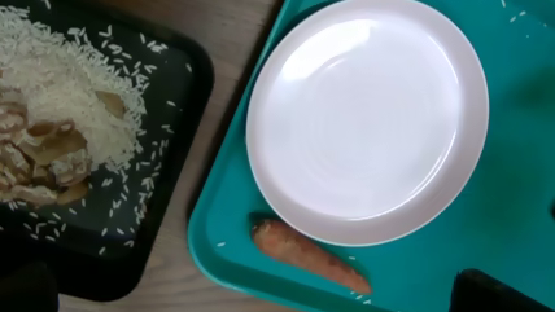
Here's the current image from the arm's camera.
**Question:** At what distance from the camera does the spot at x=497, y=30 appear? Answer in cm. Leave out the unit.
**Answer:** 33.1

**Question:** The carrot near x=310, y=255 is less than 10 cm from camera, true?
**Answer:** No.

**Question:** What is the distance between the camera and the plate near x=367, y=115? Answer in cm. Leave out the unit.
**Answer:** 32.5

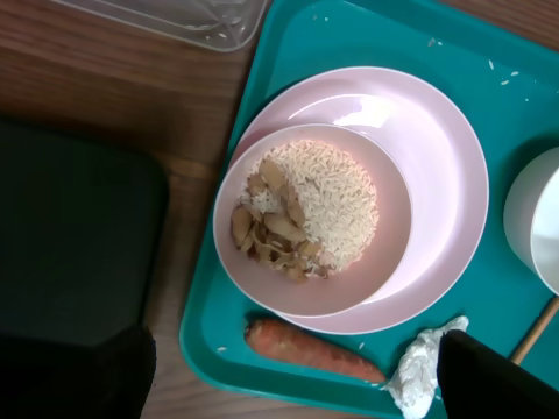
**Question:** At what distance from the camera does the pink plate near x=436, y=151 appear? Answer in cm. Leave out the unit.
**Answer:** 26.7

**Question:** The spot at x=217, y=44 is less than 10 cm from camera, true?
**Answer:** No.

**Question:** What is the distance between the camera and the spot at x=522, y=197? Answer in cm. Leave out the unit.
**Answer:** 25.5

